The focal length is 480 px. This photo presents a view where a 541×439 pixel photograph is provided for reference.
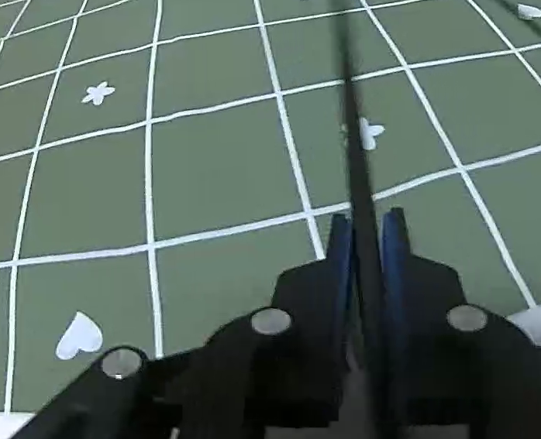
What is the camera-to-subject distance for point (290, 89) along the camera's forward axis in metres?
0.170

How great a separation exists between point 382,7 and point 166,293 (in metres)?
0.154

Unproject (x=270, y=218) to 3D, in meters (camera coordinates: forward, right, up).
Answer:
(0.141, 0.000, 0.000)

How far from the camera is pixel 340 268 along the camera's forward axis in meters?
0.101

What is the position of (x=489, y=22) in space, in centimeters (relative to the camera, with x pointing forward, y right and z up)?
(17.8, 9.4, 8.4)

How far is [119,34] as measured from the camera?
0.209 meters

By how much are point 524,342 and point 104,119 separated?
0.160 meters

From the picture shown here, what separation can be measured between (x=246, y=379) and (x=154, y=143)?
11.1 centimetres

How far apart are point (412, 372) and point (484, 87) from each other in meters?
0.124

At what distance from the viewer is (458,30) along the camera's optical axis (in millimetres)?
178

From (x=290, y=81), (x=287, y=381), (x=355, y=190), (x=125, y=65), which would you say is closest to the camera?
(x=287, y=381)

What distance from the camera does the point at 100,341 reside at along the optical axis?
0.126 m

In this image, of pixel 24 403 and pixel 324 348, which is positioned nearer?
pixel 324 348

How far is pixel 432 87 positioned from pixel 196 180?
9.0cm

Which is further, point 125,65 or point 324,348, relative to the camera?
point 125,65

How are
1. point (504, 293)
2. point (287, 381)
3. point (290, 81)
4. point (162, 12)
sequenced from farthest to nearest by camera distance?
point (162, 12), point (290, 81), point (504, 293), point (287, 381)

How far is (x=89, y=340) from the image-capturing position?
0.126m

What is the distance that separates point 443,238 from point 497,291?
0.85 inches

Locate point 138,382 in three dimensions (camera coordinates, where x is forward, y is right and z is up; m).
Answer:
(0.074, -0.022, -0.027)

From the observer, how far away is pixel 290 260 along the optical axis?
132 millimetres

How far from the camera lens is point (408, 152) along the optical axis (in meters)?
0.145

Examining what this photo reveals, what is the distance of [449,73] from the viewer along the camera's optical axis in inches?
6.43

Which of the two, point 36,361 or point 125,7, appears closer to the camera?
point 36,361
